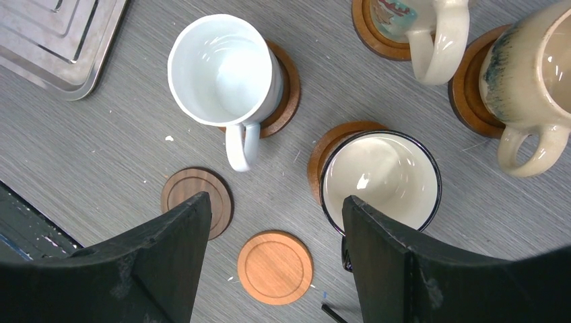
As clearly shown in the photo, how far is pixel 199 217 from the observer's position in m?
0.129

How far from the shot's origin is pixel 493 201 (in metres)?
0.302

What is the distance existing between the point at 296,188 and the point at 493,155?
20.8 cm

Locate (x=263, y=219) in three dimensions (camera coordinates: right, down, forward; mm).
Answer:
(-21, 63, 341)

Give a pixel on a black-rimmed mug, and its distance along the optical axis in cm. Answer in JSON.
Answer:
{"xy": [380, 177], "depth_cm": 29.9}

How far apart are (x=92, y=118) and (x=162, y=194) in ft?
0.431

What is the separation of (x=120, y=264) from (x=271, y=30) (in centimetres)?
30.2

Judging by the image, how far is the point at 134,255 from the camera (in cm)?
7.4

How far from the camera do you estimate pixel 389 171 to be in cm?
29.9

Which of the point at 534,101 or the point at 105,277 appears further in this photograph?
the point at 534,101

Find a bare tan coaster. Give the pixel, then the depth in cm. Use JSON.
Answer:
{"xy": [275, 268], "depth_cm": 33.9}

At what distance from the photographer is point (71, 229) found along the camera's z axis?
381mm

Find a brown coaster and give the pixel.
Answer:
(330, 145)

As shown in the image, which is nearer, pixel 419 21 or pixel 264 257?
pixel 419 21

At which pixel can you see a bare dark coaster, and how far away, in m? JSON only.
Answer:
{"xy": [182, 188], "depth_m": 0.344}

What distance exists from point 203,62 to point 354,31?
159 mm

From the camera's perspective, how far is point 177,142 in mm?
346

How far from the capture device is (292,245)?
1.091 feet

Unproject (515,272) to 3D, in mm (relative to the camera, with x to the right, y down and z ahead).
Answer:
(35, 16, 43)

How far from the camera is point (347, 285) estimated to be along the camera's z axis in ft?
1.101

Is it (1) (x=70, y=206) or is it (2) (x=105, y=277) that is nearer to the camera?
(2) (x=105, y=277)
